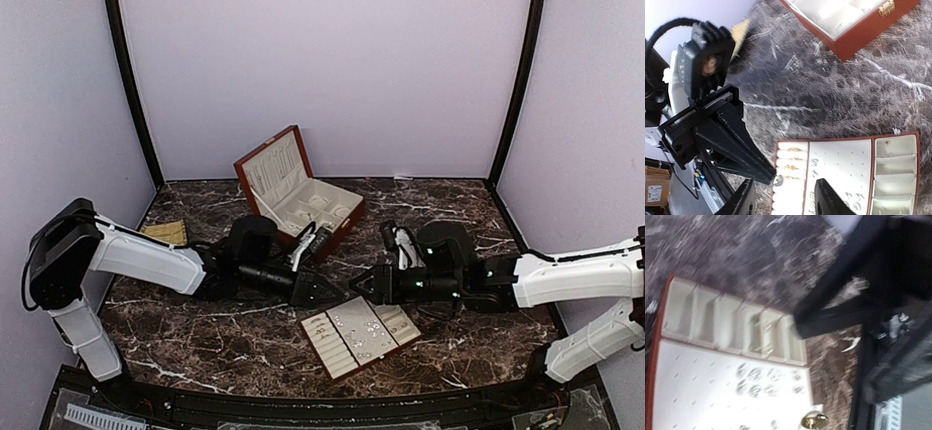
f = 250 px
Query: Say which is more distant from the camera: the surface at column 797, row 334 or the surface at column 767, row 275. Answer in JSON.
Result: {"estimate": "surface at column 767, row 275"}
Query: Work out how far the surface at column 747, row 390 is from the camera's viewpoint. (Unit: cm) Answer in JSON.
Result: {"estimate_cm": 20.1}
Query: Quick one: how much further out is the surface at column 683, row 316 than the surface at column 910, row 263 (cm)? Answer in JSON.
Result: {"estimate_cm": 7.4}
